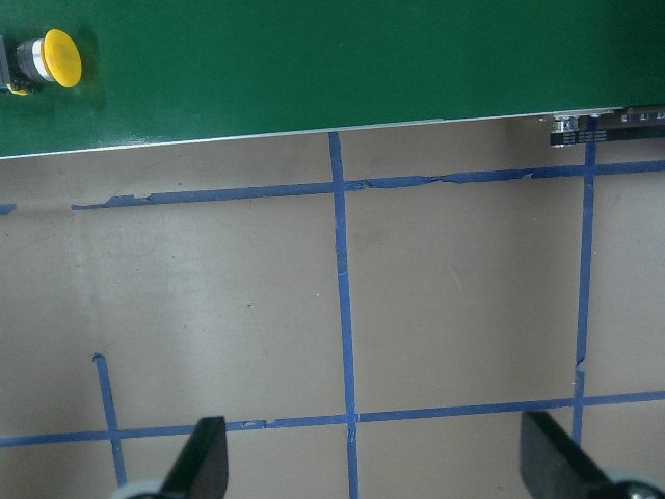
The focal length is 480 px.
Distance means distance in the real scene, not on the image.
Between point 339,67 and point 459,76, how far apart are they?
91mm

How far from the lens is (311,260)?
0.465m

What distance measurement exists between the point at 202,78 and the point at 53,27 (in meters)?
0.114

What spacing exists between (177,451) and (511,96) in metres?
0.463

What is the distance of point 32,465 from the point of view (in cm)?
50.3

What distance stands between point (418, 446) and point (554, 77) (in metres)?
0.375

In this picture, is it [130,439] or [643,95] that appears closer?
[643,95]

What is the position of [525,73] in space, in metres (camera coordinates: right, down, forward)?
(0.144, -0.133, 0.364)

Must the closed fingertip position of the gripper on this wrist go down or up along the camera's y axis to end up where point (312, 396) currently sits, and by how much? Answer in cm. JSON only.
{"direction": "down", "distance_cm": 9.3}

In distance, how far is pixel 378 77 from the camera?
1.190 feet

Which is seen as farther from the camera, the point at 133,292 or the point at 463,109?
the point at 133,292

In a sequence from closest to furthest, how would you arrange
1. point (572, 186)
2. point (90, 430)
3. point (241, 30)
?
point (241, 30) < point (572, 186) < point (90, 430)

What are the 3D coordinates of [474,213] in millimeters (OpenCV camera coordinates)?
(133, -34, 460)

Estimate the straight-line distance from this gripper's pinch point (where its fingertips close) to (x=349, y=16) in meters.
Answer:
0.301

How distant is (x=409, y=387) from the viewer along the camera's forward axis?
0.494 metres

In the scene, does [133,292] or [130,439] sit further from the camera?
[130,439]

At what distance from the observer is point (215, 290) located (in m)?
0.469

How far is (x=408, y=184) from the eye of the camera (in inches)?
17.80

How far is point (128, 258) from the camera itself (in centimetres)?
46.0

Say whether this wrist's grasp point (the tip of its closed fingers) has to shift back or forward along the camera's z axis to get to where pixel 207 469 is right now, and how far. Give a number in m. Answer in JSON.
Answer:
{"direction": "back", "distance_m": 0.037}

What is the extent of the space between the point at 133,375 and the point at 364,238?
269 mm

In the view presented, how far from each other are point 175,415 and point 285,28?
38.2 centimetres

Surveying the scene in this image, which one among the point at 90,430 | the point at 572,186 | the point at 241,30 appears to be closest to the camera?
the point at 241,30

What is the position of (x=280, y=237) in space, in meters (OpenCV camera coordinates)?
(-0.052, -0.011, 0.460)

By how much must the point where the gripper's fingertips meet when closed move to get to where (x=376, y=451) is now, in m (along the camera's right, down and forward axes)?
(0.032, 0.155, 0.348)

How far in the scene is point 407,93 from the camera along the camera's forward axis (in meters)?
0.365

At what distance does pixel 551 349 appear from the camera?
1.606ft
